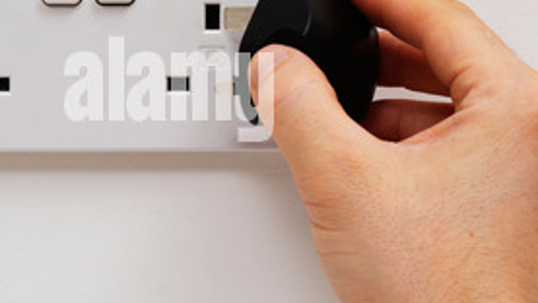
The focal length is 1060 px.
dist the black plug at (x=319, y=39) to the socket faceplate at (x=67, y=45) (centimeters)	9
